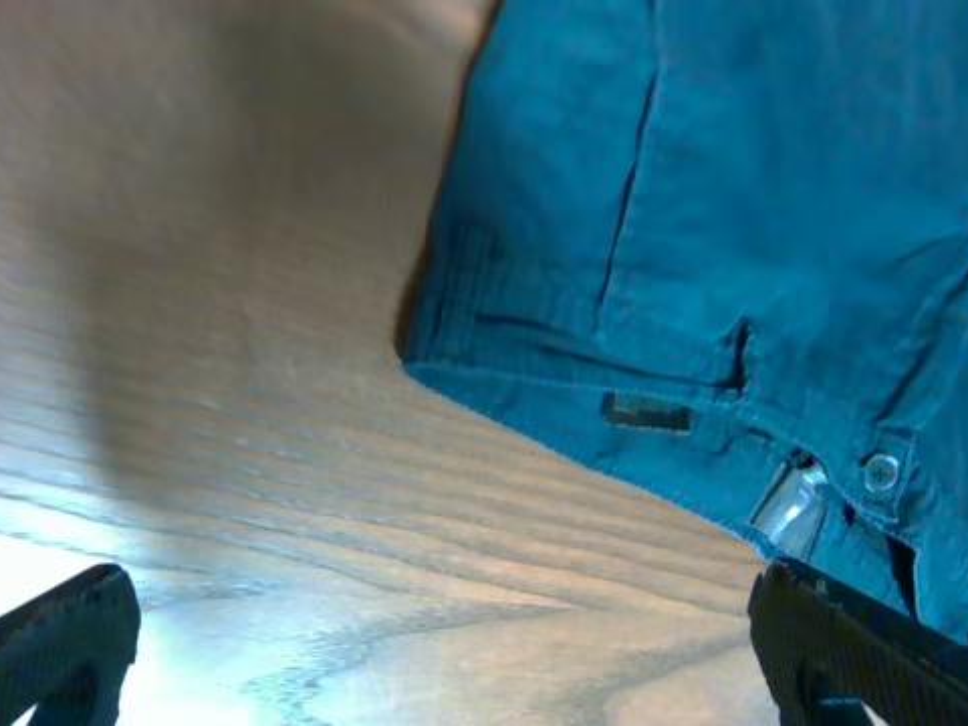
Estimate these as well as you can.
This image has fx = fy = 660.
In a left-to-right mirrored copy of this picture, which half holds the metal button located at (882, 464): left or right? Left.
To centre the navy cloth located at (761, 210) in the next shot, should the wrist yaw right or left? Right.
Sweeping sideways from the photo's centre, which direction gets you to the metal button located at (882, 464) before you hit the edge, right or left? Right.
